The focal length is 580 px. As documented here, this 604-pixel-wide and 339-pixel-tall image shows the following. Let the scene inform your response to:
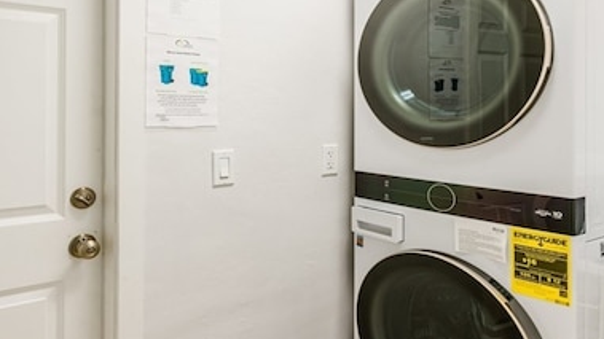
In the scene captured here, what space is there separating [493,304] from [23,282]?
4.04ft

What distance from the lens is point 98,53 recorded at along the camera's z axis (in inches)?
64.1

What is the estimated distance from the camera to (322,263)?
6.58 feet

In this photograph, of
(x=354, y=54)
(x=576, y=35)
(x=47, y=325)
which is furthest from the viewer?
(x=354, y=54)

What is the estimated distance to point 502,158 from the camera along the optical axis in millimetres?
1487

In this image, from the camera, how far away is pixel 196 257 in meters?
1.73

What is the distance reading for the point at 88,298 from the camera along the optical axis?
65.0 inches

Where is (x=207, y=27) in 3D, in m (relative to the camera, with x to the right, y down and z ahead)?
(-0.27, -0.41, 1.71)

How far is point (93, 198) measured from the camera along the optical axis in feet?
5.34

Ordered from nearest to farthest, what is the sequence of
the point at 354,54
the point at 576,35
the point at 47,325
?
the point at 576,35, the point at 47,325, the point at 354,54

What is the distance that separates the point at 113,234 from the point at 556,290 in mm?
1168

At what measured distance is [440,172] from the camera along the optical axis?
64.9 inches

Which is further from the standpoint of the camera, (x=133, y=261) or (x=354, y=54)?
(x=354, y=54)

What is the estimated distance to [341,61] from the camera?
2013 millimetres

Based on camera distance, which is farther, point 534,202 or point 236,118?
point 236,118

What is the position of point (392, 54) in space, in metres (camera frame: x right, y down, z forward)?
(0.28, -0.35, 1.77)

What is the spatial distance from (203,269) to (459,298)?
758 millimetres

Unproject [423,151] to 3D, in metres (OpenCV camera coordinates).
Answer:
(0.36, -0.05, 1.70)

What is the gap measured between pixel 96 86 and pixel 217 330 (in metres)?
0.80

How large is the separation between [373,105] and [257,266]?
0.64 m

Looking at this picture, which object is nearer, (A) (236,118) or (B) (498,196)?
(B) (498,196)

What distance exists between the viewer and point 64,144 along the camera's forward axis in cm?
159

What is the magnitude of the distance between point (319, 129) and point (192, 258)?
605 millimetres
